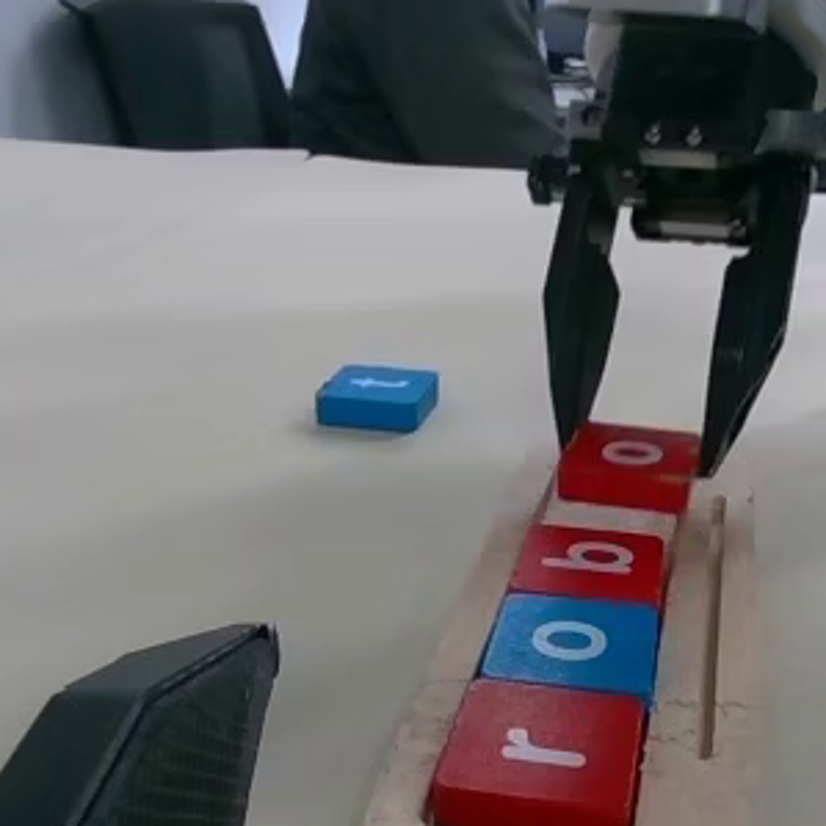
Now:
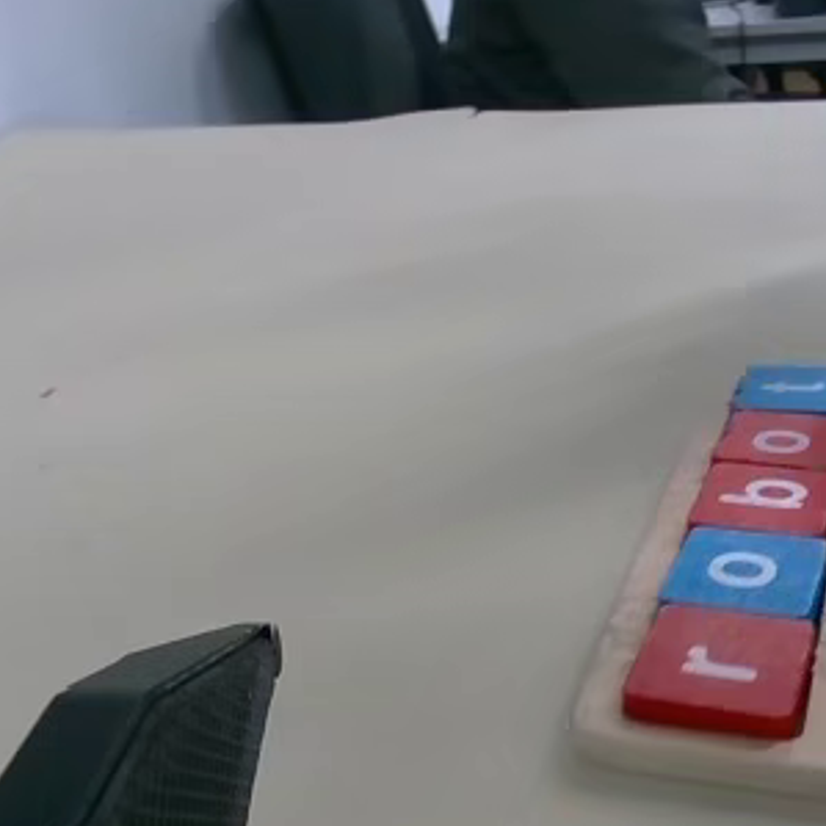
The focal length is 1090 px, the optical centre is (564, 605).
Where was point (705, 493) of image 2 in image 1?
[526, 557]
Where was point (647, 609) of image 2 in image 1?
[456, 689]
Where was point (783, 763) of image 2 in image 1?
out of view
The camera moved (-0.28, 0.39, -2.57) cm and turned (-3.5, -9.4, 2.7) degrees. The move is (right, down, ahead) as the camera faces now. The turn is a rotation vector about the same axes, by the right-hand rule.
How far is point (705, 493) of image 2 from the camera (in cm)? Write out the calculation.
In image 1: (526, 557)
Lens distortion: small
Corrected for the turn = (526, 557) rotated by (3.5, 9.4, -2.7) degrees = (702, 487)
Shift in y = 487 − 493 = -6 px, too small to triangulate
Depth ≈ 25.3 cm
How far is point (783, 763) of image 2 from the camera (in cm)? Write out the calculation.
In image 1: out of view, so can't triangulate
Depth ≈ 18.5 cm
